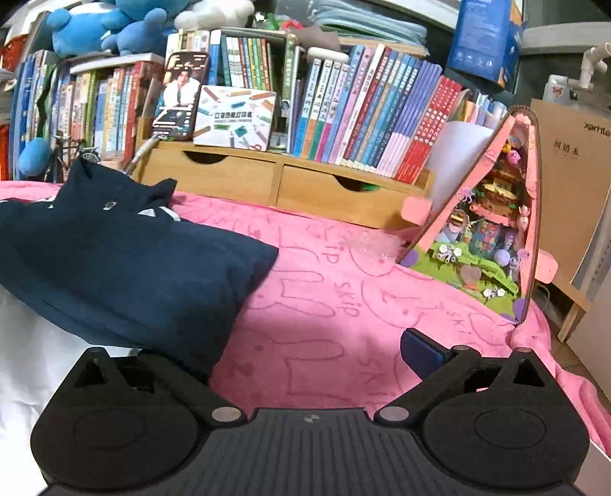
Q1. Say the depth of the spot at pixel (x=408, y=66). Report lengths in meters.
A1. Around 0.371 m.

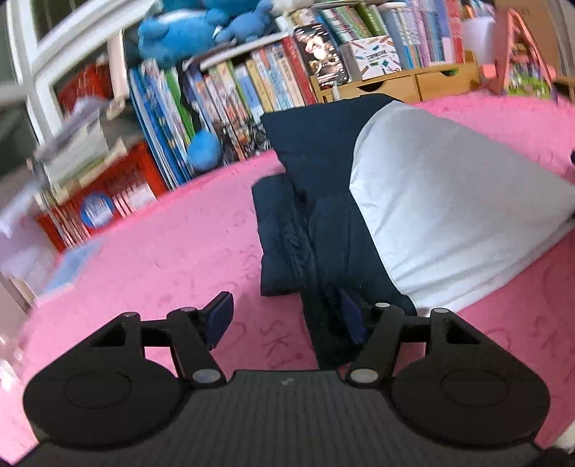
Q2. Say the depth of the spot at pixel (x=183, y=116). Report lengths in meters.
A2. Around 0.477 m.

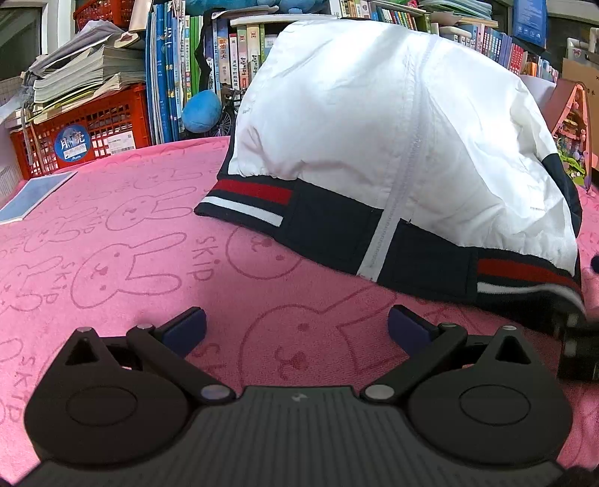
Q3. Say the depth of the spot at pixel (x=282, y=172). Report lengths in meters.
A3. Around 0.209 m.

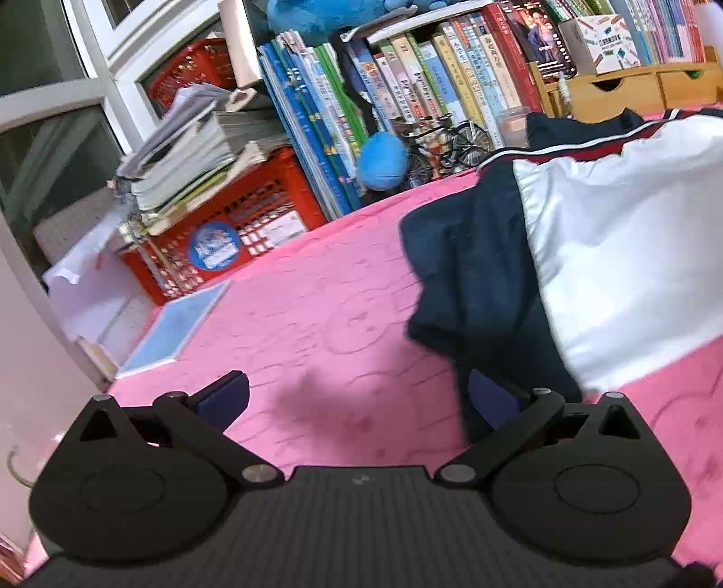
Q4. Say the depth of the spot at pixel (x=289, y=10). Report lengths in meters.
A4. Around 0.336 m.

